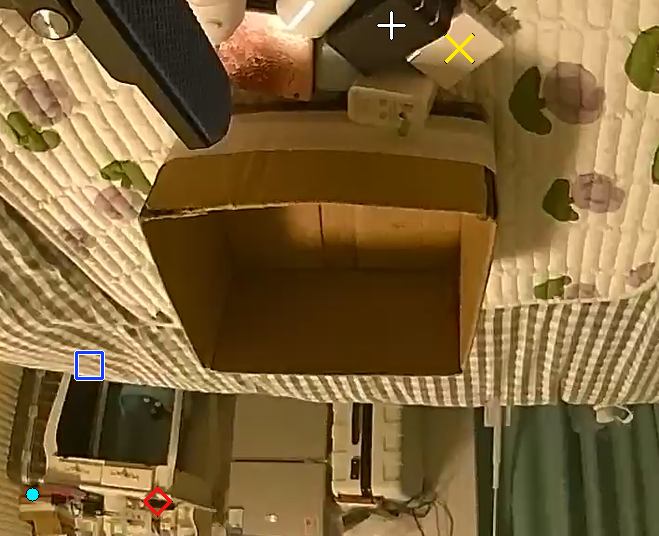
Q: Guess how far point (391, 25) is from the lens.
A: Looks like 30.1 centimeters.
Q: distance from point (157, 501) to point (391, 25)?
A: About 220.3 centimeters.
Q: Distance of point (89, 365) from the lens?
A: The depth is 75.2 centimeters.
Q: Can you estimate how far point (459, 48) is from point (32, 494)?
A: 269.1 centimeters
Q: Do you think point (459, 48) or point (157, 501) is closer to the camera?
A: That's point (459, 48).
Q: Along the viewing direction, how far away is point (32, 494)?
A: Maybe 225.7 centimeters.
